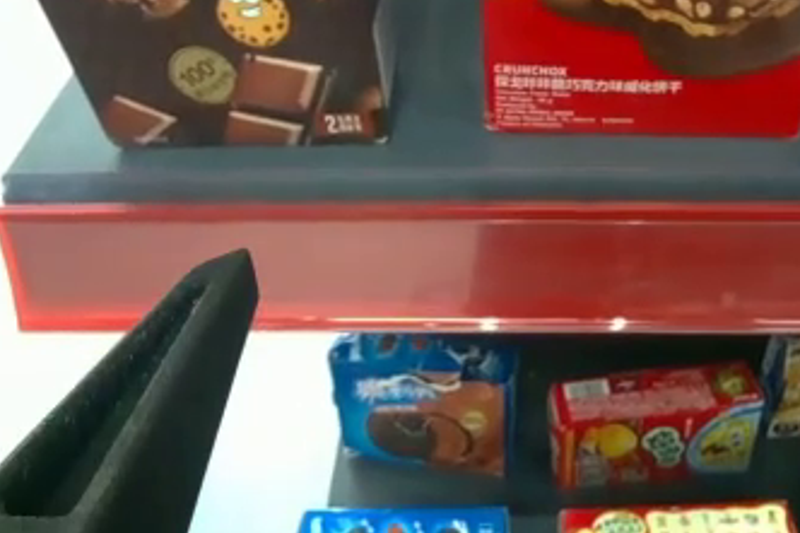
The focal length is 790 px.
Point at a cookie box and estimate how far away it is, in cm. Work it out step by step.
Position in the image: (198, 8)
Edge pixels: (49, 18), (374, 18)
Size in pixels = 374 - 49 = 325 px
Physical size ≈ 8.4 cm
Distance from the camera = focal length × physical size / size in pixels = 790 × 8.4 / 325 = 20.4 cm
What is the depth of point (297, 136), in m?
0.229
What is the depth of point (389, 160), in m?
0.226
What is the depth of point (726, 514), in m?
0.487
